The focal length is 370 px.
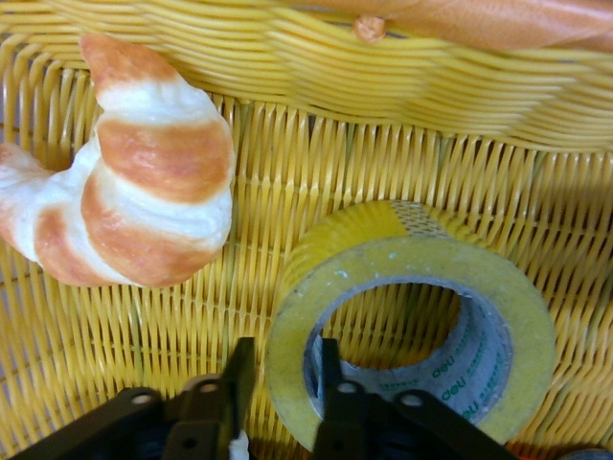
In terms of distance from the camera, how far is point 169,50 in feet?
0.41

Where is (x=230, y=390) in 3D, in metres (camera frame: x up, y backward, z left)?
(-0.053, -0.124, 0.027)

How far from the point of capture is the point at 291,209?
0.17m

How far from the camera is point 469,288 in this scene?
0.13 m

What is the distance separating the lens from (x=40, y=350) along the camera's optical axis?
0.18 metres

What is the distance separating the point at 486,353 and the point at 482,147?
0.09 m

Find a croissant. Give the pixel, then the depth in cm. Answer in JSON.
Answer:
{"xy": [135, 183], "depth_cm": 12.0}

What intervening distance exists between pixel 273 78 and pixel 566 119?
0.11 m

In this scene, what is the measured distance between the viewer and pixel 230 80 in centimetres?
14.1

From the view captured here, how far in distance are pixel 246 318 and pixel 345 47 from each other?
13.7cm

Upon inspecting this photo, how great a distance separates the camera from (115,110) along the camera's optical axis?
0.12 metres

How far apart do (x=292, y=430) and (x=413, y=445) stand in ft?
0.21

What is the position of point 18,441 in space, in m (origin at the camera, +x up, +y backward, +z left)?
(-0.103, -0.184, 0.144)

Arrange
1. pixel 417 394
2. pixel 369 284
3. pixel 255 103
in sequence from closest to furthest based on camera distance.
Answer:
pixel 417 394, pixel 369 284, pixel 255 103

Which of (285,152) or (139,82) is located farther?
(285,152)

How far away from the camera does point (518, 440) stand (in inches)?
8.32

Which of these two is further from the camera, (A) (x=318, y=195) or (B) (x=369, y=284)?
(A) (x=318, y=195)

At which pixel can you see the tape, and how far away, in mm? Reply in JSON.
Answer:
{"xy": [412, 327], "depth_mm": 194}

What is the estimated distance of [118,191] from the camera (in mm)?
121
